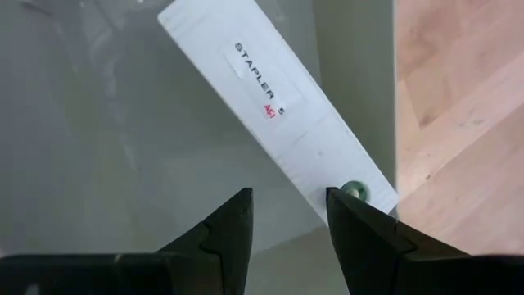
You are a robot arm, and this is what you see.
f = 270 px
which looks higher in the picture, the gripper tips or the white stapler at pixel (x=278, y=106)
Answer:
the white stapler at pixel (x=278, y=106)
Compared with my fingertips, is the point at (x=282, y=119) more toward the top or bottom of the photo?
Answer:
top
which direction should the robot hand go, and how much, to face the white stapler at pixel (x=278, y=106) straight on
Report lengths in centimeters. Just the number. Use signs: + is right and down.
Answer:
(-0.4, -3.6)
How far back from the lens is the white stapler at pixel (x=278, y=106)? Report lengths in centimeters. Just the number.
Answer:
10.4
